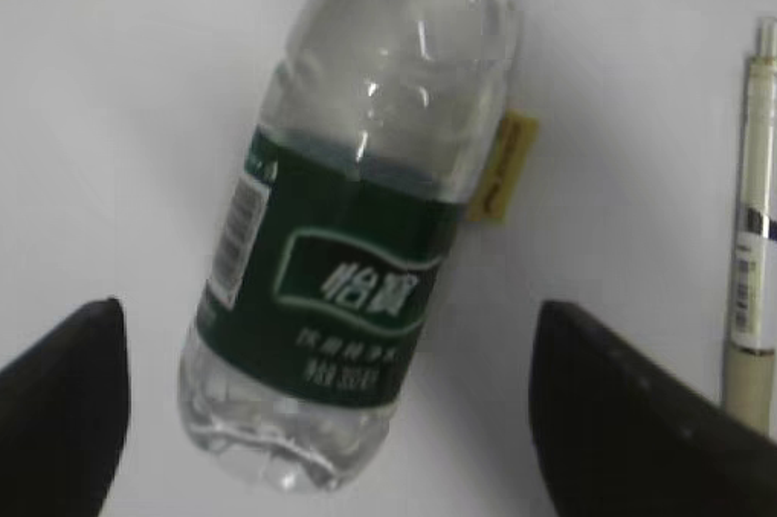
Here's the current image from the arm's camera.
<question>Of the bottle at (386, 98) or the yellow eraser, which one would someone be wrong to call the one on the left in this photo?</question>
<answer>the yellow eraser</answer>
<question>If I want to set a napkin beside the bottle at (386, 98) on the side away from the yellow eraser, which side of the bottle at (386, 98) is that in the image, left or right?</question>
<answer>left</answer>
